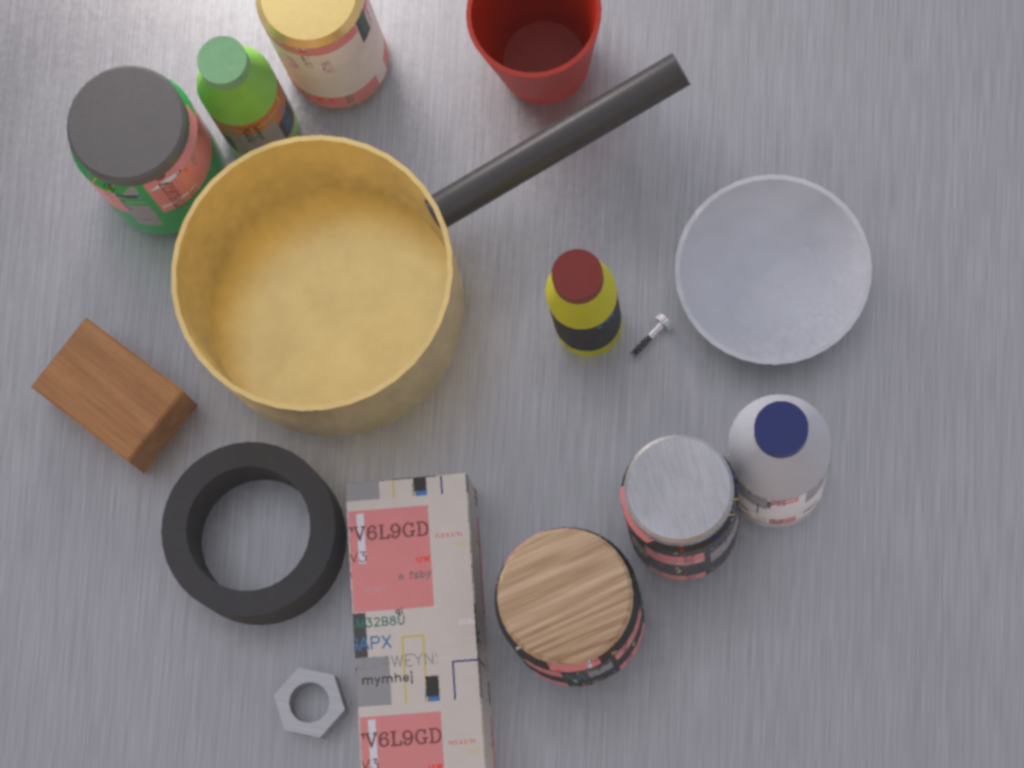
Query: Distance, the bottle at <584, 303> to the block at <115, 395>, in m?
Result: About 0.30m
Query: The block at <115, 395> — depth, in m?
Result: About 1.57m
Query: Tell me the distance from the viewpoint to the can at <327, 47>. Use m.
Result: About 1.53m
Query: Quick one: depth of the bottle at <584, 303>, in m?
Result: About 1.49m
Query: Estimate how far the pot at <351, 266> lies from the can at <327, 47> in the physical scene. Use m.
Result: About 0.15m
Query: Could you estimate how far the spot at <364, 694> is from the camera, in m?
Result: About 1.50m
